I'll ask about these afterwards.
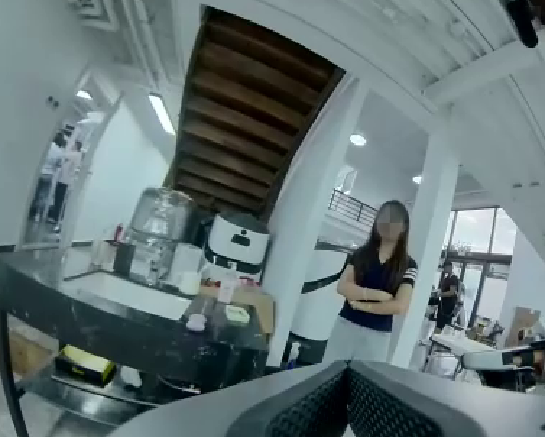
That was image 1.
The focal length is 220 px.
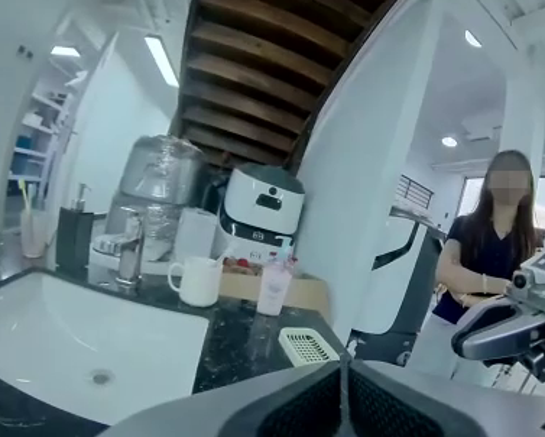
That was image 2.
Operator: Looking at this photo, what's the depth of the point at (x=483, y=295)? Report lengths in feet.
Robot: ~1.5 feet
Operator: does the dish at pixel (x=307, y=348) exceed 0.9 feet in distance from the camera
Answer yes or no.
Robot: yes
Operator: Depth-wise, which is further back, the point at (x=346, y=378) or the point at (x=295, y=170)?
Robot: the point at (x=295, y=170)
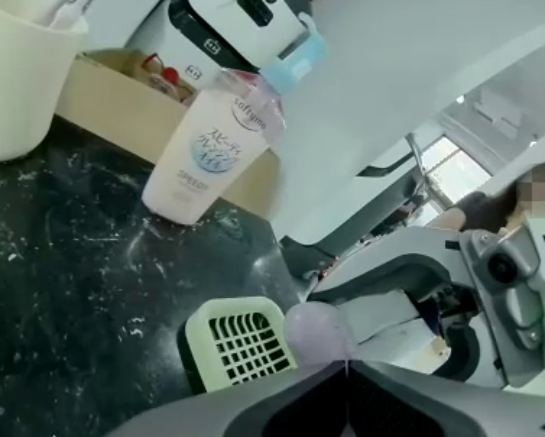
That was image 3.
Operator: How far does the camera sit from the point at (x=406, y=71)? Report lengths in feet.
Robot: ~1.8 feet
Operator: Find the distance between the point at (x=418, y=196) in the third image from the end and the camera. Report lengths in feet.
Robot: ~5.3 feet
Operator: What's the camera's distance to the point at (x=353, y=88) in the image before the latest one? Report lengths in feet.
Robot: ~5.3 feet
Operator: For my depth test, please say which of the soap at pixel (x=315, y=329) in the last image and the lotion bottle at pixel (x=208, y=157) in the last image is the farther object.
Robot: the lotion bottle
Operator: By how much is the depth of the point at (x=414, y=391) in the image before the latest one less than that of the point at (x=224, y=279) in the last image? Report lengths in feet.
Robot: 0.5 feet
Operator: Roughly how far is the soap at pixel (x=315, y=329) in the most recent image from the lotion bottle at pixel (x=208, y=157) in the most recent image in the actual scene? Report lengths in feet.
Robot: ~0.5 feet
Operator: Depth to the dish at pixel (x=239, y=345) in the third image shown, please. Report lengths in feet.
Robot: ~0.5 feet
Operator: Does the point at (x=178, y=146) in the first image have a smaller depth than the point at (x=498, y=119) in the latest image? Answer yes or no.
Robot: yes
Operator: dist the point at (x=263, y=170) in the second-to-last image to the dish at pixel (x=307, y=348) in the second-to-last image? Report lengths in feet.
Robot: ~4.2 feet
